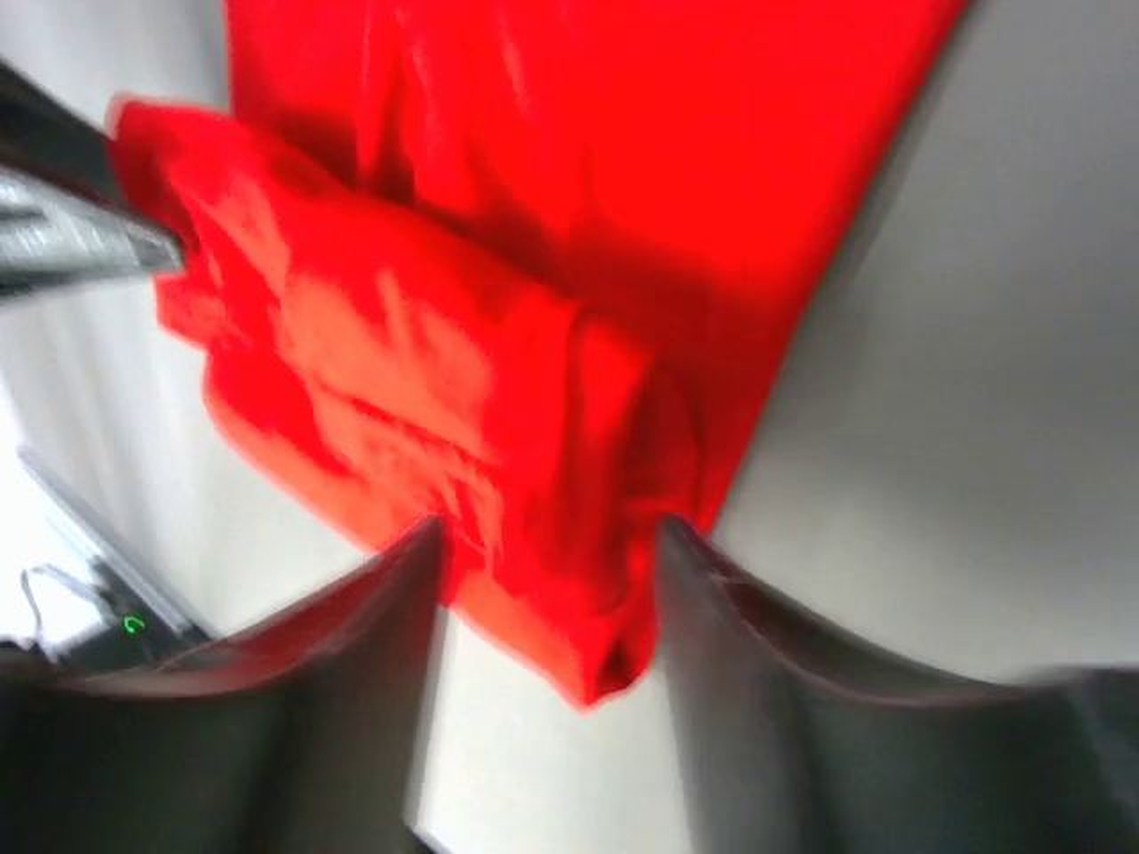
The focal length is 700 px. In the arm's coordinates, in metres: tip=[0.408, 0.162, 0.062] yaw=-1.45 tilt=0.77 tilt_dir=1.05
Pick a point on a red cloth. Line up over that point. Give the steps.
Red cloth: at (508, 319)
Spot straight below the gripper: (569, 515)
Gap right in the picture ≈ -0.020 m
Gap up in the picture ≈ 0.040 m
Picture right, in the arm's axes = (cos(yaw), sin(yaw)) = (cos(-1.45), sin(-1.45)) = (0.121, -0.993)
Picture up, in the arm's axes = (-sin(yaw), cos(yaw)) = (0.993, 0.121)
Move = gap right × picture right + gap up × picture up = -0.020 × (0.121, -0.993) + 0.040 × (0.993, 0.121) = (0.037, 0.025) m
Goal = tip + move = (0.408, 0.162) + (0.037, 0.025) = (0.445, 0.187) m
Distance to move = √(0.037² + 0.025²) = 0.045 m
Lined up before the move (within 0.02 m)? 0.045 ≥ 0.02, so no
